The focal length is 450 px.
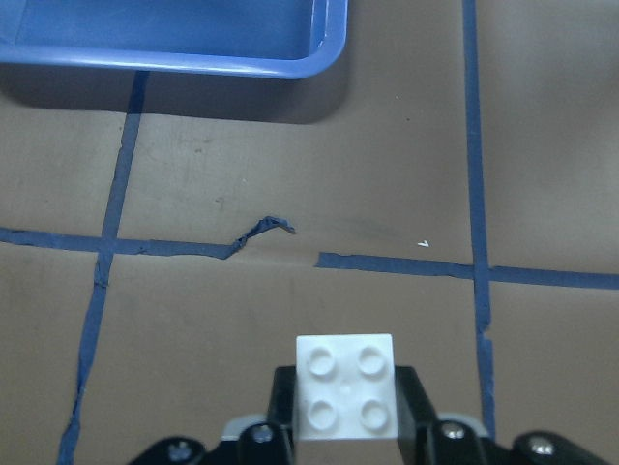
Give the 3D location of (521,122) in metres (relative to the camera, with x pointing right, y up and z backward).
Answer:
(0.146, 0.075, -0.315)

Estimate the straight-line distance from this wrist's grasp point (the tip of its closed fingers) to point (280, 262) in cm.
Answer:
13.4

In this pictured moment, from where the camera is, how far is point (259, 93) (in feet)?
1.043

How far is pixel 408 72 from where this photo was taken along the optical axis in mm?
326

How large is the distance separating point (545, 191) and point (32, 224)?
13.34 inches

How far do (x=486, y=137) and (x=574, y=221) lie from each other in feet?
0.262

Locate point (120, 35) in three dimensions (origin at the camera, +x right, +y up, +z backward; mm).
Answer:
(-144, 144, -330)

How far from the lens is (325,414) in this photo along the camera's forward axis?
13.6 centimetres

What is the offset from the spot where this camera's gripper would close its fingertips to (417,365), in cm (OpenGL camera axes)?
(5.0, -2.1, -10.7)

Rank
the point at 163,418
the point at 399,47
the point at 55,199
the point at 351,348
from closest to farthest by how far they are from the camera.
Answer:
the point at 351,348 < the point at 163,418 < the point at 55,199 < the point at 399,47

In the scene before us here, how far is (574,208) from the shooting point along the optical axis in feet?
0.974

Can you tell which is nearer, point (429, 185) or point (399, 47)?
point (429, 185)

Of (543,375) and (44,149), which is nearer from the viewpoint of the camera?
(543,375)

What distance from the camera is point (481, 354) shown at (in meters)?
0.269

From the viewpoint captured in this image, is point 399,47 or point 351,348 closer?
point 351,348

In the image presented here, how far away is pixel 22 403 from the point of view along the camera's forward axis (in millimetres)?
257

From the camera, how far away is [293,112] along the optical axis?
31.4cm

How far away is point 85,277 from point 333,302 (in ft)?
0.510

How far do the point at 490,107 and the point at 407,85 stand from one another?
6.1 centimetres

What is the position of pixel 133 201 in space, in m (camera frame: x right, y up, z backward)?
(-0.119, 0.018, -0.294)

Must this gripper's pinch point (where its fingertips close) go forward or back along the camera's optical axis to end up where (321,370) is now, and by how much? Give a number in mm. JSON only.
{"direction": "back", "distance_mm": 20}

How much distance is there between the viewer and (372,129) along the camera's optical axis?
31.2 centimetres

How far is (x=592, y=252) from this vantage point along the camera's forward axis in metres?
0.288

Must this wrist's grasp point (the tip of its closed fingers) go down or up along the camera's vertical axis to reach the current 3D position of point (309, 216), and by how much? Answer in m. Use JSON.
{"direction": "up", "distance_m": 0.069}

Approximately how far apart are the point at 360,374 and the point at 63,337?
0.210m

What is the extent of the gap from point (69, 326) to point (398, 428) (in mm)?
217

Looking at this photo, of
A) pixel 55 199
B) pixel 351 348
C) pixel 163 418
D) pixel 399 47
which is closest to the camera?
pixel 351 348
